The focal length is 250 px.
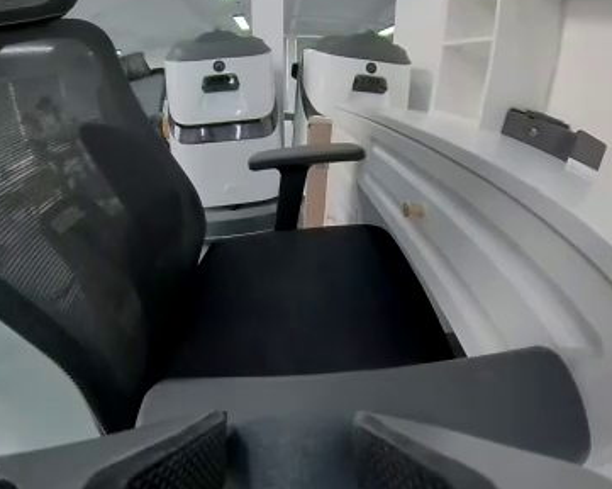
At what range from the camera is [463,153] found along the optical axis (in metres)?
0.225

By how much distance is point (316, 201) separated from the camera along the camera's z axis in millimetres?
1168

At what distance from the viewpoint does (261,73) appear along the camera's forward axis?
3.688ft

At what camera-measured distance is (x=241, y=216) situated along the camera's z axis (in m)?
1.388

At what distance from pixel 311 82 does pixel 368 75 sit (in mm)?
280

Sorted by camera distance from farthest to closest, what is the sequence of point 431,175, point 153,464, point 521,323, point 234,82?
1. point 234,82
2. point 431,175
3. point 521,323
4. point 153,464

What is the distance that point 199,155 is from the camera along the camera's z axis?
3.957ft

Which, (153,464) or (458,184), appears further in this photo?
(458,184)

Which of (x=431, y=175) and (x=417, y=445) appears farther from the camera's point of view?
(x=431, y=175)

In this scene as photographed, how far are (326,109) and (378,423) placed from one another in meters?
1.331

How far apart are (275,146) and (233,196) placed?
0.338 m

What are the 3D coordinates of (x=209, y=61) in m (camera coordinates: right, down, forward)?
(-0.411, -0.825, 1.011)

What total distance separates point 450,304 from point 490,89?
672 millimetres

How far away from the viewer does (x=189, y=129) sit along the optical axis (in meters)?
1.150

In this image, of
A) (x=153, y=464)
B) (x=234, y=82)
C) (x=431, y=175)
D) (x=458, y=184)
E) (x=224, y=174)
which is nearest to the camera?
(x=153, y=464)

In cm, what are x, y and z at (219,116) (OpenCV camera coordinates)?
(-39.5, -61.3, 114.2)

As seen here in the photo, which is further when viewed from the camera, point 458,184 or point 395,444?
point 458,184

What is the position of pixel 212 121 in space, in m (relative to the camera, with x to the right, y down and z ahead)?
(-0.429, -0.592, 1.145)

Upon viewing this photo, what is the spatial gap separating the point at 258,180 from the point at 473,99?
1032mm

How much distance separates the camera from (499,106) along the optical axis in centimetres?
59.0

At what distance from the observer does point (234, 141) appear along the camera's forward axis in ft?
3.985

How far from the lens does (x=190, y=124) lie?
113.5 centimetres

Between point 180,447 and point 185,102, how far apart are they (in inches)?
54.12
